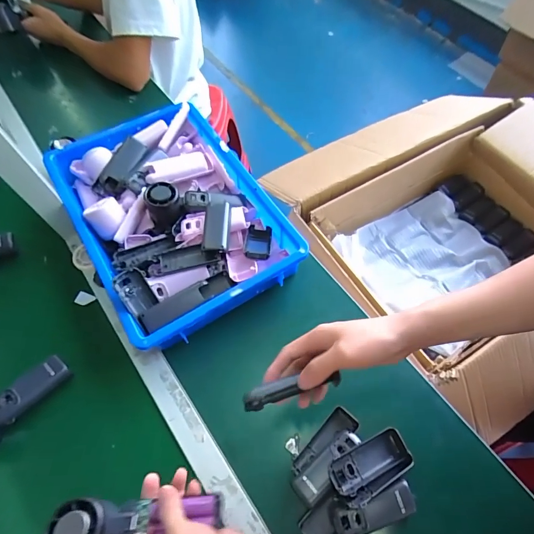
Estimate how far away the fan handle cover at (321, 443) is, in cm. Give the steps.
Endpoints: (347, 411), (297, 472)
Actual size ≈ 11.0 cm
Apparent size = √((347 − 297)² + (472 − 411)²) = 79 px
Focal length ≈ 360 px
Depth = focal length × actual size ÷ apparent size = 360 × 11.0 ÷ 79 = 50.1 cm
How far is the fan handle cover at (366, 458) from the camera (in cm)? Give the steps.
Endpoints: (335, 490), (405, 445)
Actual size ≈ 10.8 cm
Apparent size = √((405 − 335)² + (490 − 445)²) = 83 px
Depth = focal length × actual size ÷ apparent size = 360 × 10.8 ÷ 83 = 46.8 cm
